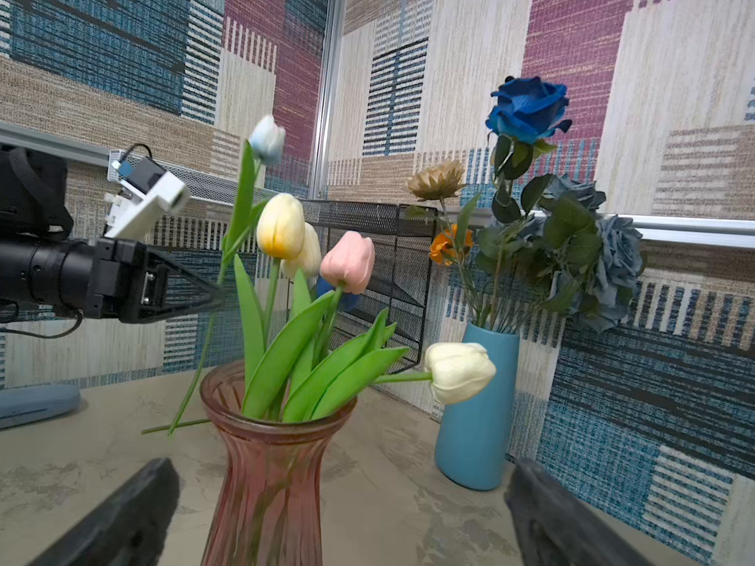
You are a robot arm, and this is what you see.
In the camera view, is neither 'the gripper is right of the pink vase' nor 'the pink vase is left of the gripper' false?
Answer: Yes.
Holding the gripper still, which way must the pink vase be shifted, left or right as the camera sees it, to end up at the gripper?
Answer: Right.
